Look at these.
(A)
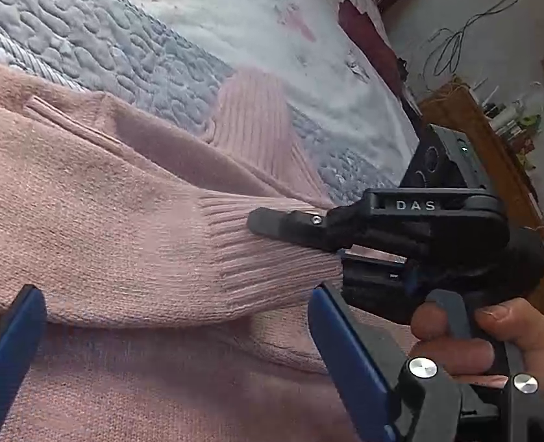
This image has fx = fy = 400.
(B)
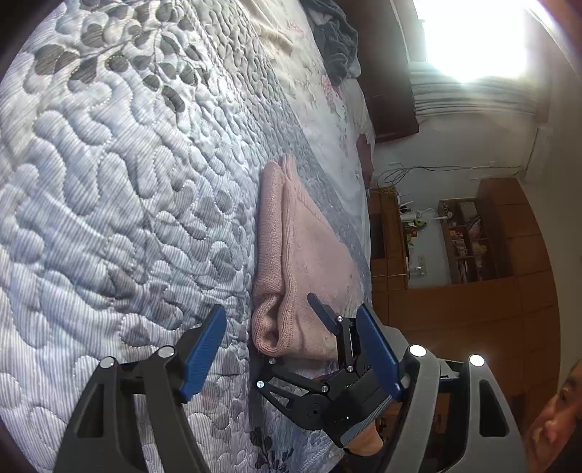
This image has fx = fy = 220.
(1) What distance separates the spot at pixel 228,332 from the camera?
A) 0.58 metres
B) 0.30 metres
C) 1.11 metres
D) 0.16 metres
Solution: D
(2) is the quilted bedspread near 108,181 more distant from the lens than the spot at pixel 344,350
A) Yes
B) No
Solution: B
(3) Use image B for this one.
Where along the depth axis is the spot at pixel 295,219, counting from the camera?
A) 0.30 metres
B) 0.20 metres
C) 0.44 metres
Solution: A
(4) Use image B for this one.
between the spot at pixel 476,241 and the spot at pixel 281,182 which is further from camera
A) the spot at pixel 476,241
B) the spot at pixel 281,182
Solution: A
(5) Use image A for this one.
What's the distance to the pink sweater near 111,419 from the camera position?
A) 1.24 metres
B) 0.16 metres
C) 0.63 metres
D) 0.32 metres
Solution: B
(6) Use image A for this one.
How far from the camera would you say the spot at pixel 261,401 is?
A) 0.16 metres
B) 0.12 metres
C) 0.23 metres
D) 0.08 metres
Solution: C
